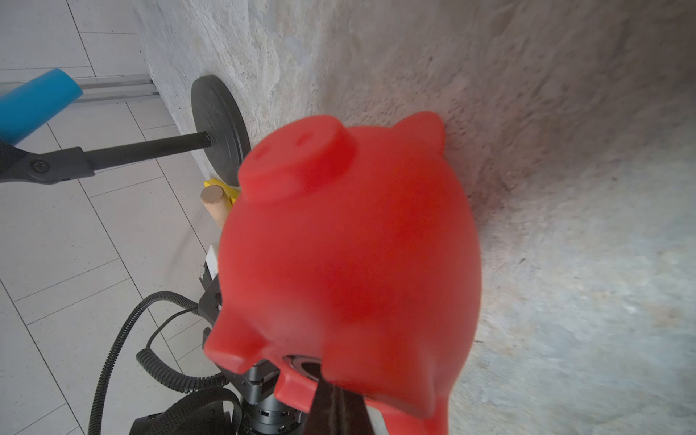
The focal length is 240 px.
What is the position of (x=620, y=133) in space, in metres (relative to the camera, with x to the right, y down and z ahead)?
(0.091, -0.029, 0.078)

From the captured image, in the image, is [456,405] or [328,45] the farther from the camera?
[456,405]

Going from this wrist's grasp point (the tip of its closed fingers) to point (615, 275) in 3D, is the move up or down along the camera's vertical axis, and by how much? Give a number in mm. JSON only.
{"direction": "up", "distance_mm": 35}

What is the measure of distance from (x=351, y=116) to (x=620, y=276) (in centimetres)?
14.3

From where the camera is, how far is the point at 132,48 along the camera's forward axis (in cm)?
43.6

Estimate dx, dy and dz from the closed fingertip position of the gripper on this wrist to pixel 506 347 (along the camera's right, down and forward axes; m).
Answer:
(0.097, 0.011, 0.044)

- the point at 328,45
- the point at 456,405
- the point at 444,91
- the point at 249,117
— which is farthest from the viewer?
the point at 249,117

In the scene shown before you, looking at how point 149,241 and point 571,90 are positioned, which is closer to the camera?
point 571,90

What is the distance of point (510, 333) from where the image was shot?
13.4 centimetres

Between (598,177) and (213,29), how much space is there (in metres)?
0.302

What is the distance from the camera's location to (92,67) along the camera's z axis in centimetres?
43.0

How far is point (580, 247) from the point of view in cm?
9.7

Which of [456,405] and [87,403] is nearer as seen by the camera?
[456,405]

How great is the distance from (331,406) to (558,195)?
0.110 m

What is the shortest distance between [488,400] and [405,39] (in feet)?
0.688

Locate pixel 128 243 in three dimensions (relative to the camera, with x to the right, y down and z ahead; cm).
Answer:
(-39.0, 2.2, 45.7)

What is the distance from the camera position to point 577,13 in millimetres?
75

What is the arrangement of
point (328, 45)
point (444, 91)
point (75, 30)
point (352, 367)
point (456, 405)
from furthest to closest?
point (75, 30) → point (456, 405) → point (328, 45) → point (444, 91) → point (352, 367)

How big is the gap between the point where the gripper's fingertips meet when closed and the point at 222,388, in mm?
145

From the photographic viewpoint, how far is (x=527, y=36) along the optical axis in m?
0.085

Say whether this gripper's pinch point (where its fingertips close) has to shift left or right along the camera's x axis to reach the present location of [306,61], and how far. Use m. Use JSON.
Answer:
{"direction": "left", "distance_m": 0.021}

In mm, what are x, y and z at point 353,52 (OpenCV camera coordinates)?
(10, -93, 136)

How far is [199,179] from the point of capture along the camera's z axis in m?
0.553

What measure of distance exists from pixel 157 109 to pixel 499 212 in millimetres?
669

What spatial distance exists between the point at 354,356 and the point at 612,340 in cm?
11.6

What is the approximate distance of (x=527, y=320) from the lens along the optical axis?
4.88 inches

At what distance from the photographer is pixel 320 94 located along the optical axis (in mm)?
166
